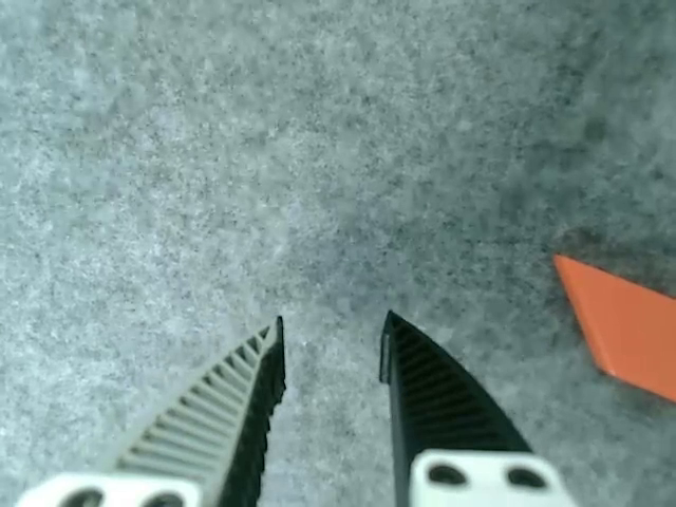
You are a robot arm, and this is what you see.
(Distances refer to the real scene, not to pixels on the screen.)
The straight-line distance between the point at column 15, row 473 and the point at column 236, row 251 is 11.8 cm.
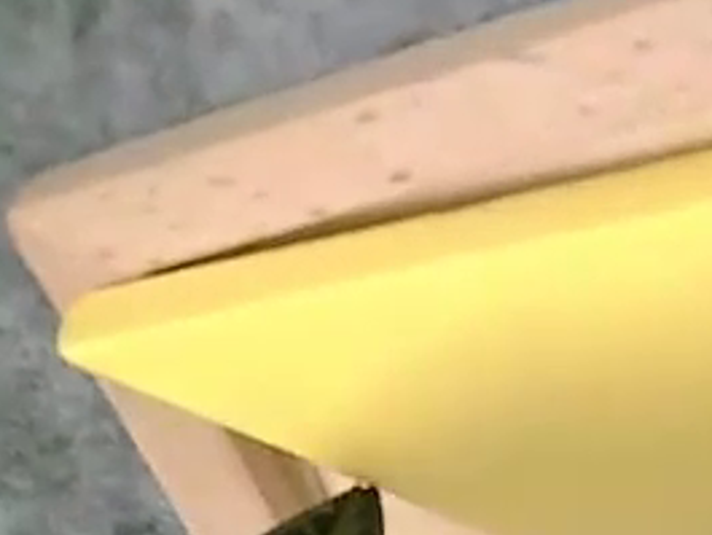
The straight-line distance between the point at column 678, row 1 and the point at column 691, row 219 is 1.8 cm.
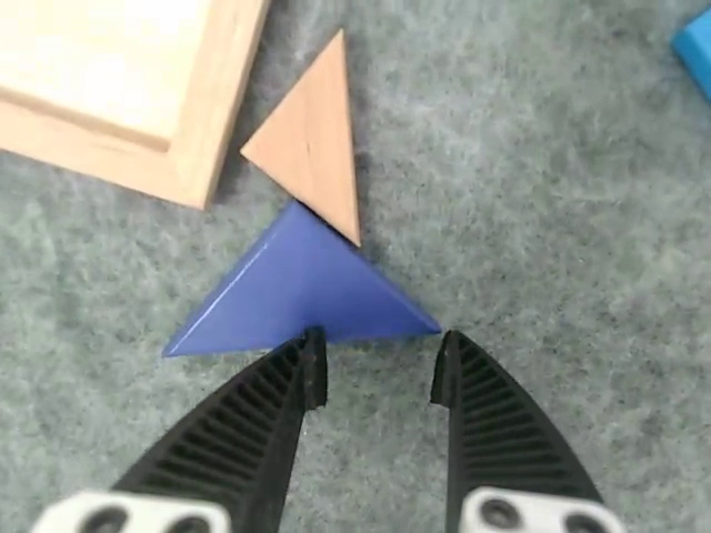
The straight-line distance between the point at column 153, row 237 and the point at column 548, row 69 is 10.3 cm.
